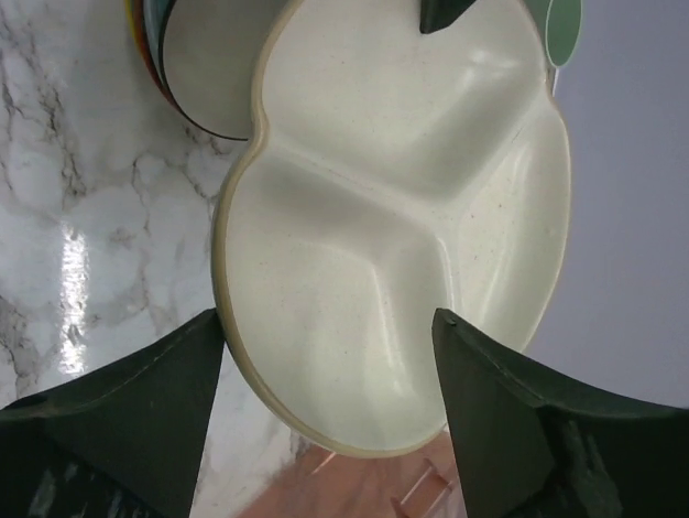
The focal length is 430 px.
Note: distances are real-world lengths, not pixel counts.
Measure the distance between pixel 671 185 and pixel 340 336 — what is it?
1.838 feet

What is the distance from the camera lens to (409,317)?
0.208 m

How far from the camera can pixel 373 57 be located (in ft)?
0.577

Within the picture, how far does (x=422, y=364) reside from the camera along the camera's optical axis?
0.697 ft

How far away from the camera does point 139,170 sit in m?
0.295

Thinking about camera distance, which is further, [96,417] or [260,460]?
[260,460]

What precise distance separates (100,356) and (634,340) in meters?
0.622

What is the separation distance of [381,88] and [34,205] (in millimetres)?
222

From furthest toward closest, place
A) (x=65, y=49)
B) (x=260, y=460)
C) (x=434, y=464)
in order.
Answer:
1. (x=260, y=460)
2. (x=434, y=464)
3. (x=65, y=49)

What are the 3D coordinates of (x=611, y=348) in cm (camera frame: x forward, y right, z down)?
(59.0, 37.0, 12.4)

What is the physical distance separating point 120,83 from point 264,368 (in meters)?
0.227

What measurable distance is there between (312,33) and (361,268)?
0.095 meters

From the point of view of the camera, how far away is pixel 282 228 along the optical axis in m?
0.157

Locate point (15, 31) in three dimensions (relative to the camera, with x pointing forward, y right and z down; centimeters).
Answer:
(23.9, -18.2, -12.6)

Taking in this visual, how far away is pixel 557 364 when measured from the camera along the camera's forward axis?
64.4 centimetres

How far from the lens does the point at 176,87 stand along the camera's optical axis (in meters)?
0.206

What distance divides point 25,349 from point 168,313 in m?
0.091

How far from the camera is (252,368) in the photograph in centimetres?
14.6

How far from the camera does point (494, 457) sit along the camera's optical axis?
8.9 centimetres

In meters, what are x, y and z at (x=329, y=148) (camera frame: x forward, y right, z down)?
(0.159, -0.005, -0.041)

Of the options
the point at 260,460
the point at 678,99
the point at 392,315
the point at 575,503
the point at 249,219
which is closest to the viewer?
the point at 575,503

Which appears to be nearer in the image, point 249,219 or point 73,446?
point 73,446

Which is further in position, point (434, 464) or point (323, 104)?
point (434, 464)
